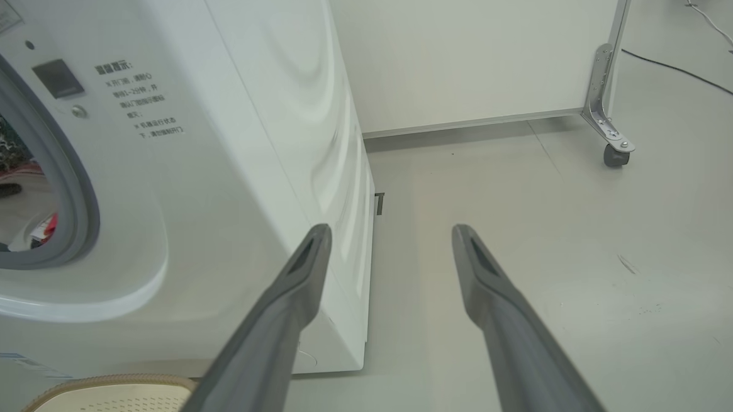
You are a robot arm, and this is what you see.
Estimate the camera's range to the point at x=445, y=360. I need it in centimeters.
The point at x=445, y=360 sits about 44.3cm away.
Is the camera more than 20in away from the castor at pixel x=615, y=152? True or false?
true
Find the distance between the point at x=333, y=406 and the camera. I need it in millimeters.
Roughly 427mm.
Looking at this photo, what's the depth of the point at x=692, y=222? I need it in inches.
Close to 20.6in.
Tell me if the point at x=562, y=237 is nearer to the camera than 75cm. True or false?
true
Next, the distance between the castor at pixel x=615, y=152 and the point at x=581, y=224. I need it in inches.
Straight line: 8.4in.
